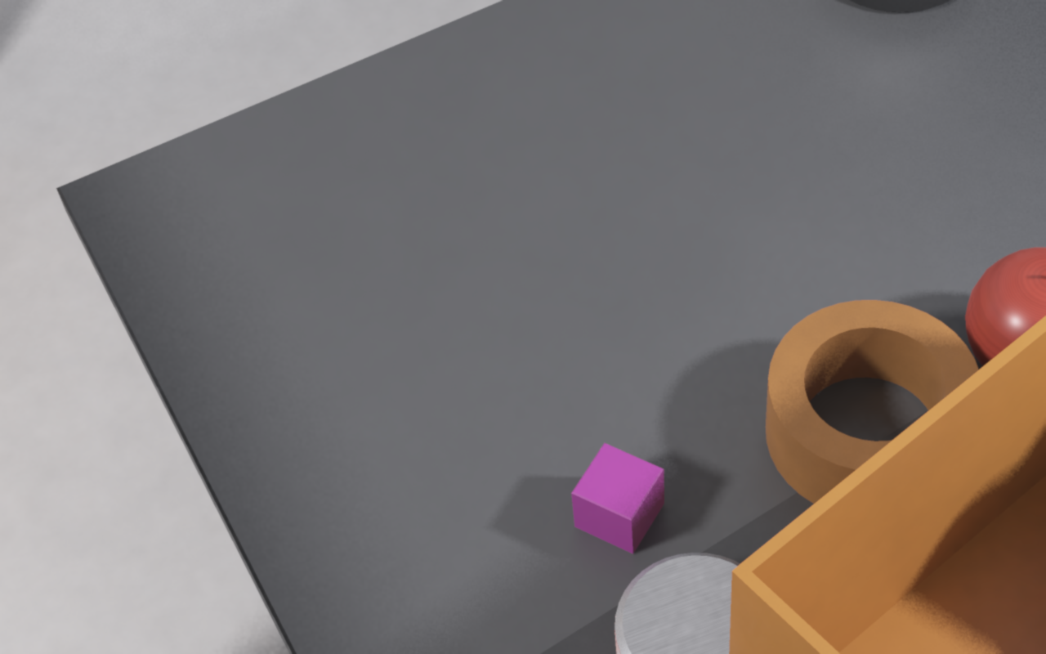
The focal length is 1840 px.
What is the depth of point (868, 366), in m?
1.056
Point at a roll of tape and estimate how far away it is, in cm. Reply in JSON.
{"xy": [848, 354], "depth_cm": 104.5}
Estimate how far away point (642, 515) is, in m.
0.994
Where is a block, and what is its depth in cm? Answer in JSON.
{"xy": [618, 498], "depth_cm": 98.7}
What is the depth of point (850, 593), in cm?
91.1
